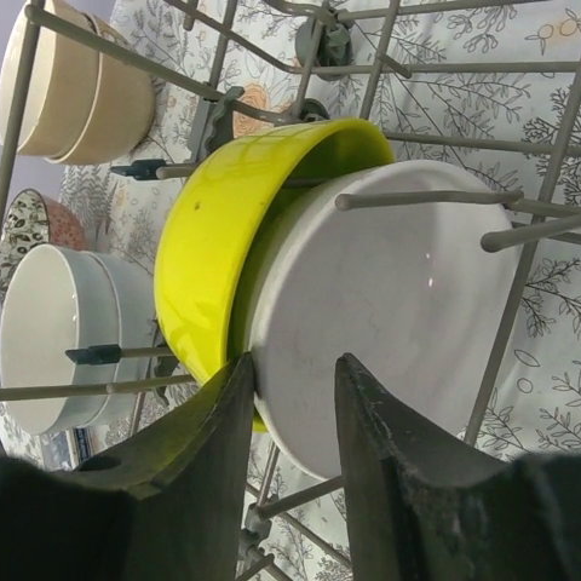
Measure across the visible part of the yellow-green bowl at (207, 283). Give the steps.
True size ≈ 8.4 cm
Opposite edges: (161, 325), (330, 121)
Size in pixels = sqrt((330 - 161)^2 + (325 - 121)^2) = 265 px
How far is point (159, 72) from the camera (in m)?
0.220
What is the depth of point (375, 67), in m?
0.228
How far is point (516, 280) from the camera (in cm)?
18.9
